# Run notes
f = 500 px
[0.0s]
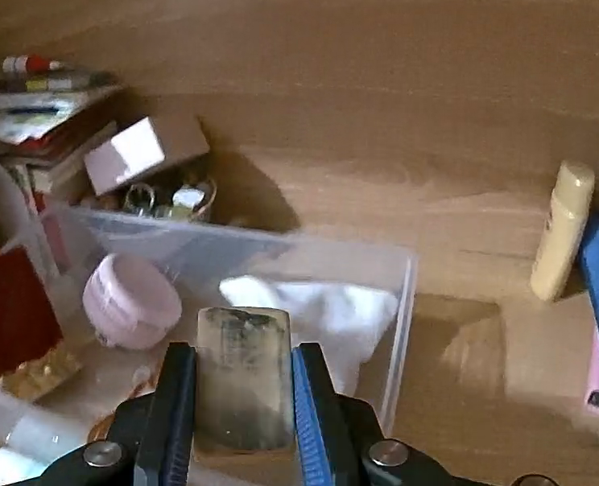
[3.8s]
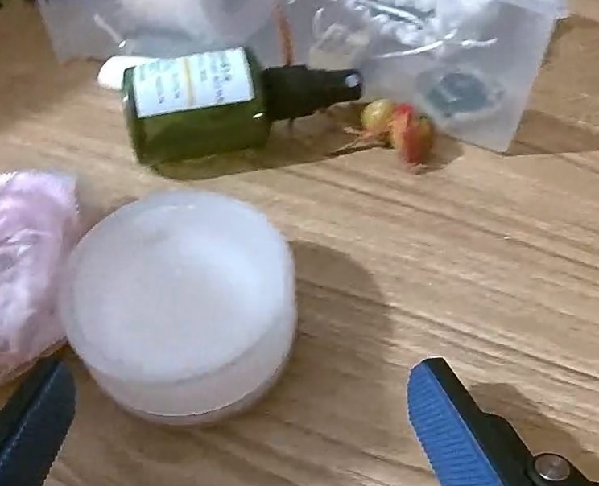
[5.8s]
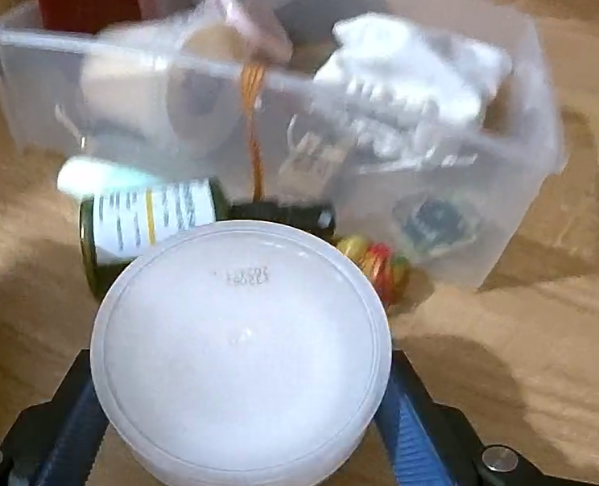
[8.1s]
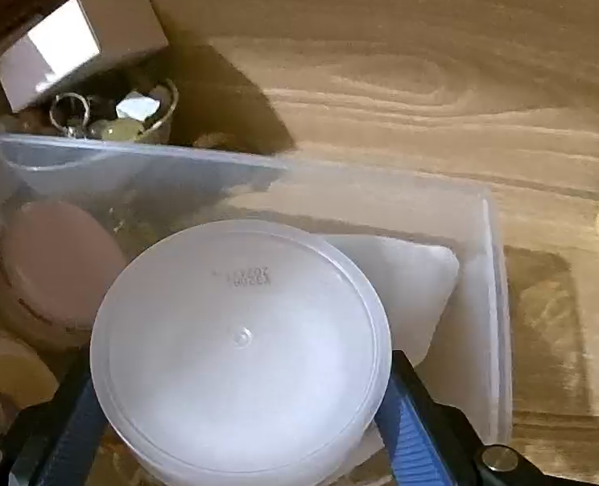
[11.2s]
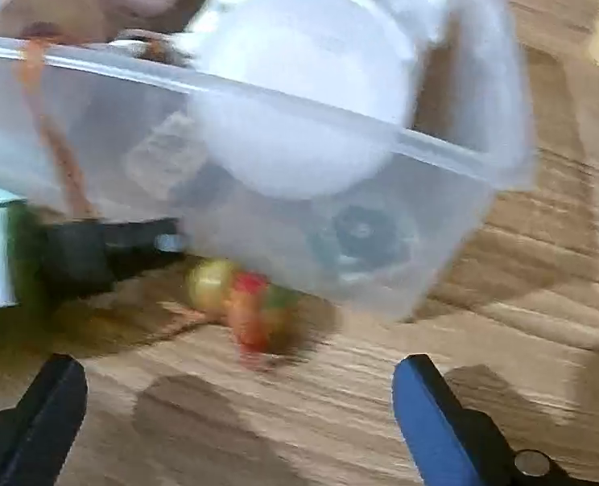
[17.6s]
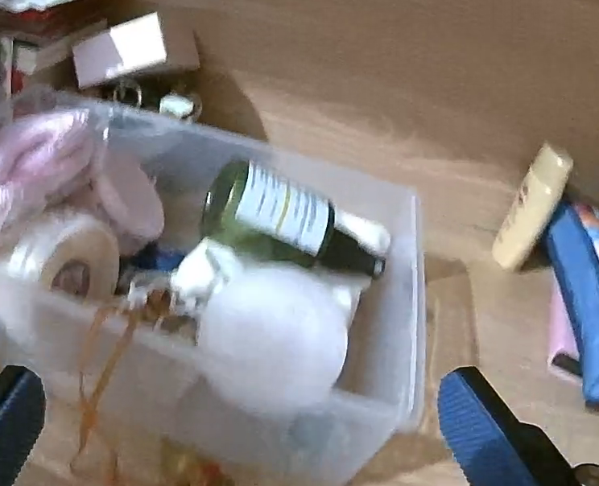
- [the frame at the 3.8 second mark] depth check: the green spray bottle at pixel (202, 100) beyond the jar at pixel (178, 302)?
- yes
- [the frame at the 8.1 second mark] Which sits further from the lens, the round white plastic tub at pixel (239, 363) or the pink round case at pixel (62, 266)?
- The pink round case is farther.
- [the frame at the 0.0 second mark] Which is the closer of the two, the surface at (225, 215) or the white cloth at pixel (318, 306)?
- The white cloth at pixel (318, 306) is nearer the lens.
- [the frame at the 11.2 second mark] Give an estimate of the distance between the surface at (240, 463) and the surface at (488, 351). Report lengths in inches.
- Best guess: 3.3 inches.
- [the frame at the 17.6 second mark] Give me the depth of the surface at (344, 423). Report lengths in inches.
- 6.5 inches, roughly.
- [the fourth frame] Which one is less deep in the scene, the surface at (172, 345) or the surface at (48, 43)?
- The surface at (172, 345), by the look of it.
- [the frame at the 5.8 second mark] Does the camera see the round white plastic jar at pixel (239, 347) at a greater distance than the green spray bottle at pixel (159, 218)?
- no
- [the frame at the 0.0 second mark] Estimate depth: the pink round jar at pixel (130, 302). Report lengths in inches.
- It's roughly 10.9 inches from the lens.
